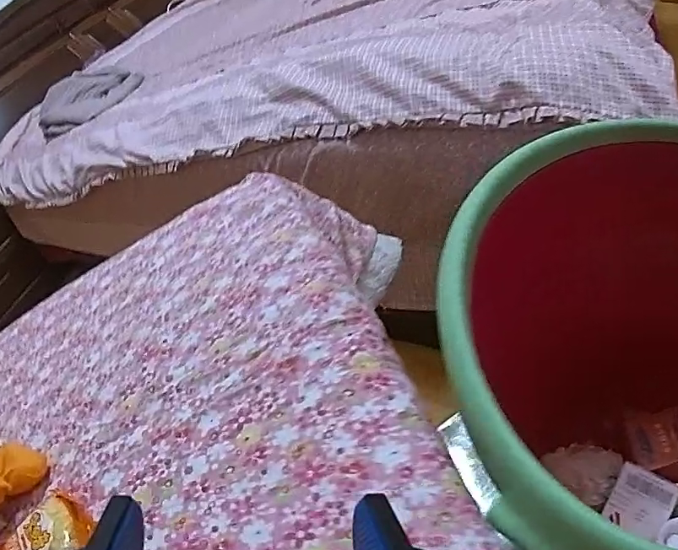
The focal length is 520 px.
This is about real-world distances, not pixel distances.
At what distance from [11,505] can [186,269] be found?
0.655 feet

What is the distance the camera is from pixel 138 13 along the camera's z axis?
224.4 centimetres

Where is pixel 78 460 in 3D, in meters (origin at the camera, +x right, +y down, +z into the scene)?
(-0.143, 0.100, 0.248)

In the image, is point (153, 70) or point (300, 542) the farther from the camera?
point (153, 70)

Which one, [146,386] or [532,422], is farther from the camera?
[532,422]

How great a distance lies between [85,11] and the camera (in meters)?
2.073

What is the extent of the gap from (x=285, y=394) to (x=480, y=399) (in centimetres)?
9.2

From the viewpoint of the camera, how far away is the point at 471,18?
0.719 meters

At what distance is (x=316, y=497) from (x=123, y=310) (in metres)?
0.232

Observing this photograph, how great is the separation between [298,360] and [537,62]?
0.497 metres

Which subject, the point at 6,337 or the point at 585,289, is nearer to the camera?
the point at 585,289

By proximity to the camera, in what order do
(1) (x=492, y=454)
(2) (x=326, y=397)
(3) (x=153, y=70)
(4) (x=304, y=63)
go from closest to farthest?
(1) (x=492, y=454)
(2) (x=326, y=397)
(4) (x=304, y=63)
(3) (x=153, y=70)

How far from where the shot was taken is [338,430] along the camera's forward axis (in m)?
0.203

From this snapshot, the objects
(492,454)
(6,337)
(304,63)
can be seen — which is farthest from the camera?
(304,63)

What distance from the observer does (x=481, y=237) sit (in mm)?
237

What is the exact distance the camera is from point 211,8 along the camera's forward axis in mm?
2040

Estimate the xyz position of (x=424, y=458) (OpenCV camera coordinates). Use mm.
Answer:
(34, 67, 184)

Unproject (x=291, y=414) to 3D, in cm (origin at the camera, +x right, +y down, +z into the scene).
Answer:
(-2.0, 6.0, 21.9)

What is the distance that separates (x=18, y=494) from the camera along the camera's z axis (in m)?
0.243

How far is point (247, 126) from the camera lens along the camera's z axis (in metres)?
0.836

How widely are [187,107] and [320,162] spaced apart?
1.317ft

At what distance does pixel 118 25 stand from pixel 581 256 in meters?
2.524

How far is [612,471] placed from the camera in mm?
320
